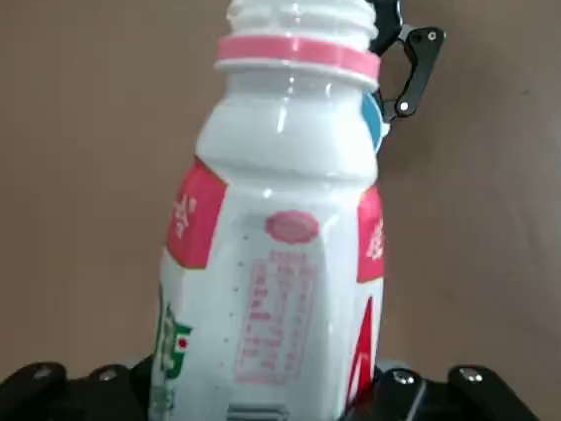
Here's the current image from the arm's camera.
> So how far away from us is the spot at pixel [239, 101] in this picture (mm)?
About 90 millimetres
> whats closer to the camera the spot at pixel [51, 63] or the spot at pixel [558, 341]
The spot at pixel [558, 341]
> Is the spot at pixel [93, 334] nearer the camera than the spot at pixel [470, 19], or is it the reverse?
The spot at pixel [93, 334]
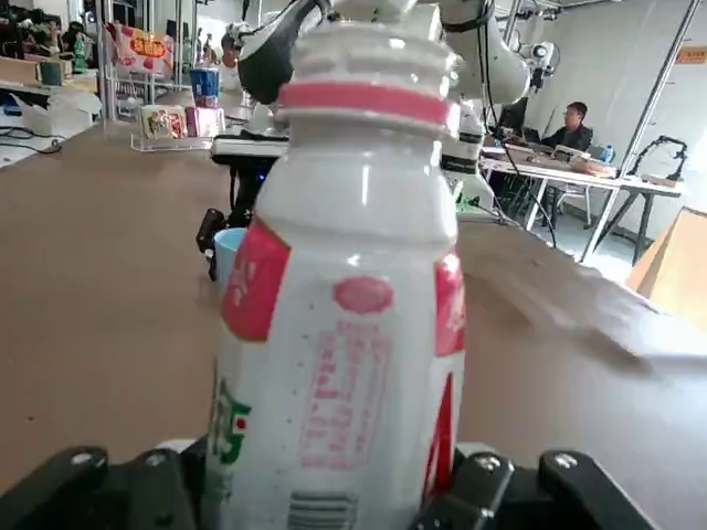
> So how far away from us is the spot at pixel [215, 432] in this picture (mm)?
About 96 millimetres
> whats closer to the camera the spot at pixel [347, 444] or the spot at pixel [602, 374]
The spot at pixel [347, 444]
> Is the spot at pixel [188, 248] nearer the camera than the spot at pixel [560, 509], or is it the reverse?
The spot at pixel [560, 509]
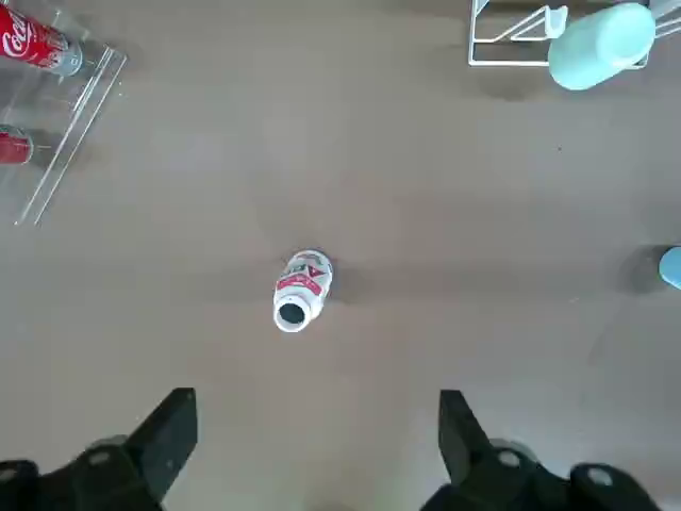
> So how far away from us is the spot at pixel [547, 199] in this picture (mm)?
About 586 millimetres
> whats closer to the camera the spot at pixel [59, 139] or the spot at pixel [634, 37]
The spot at pixel [634, 37]
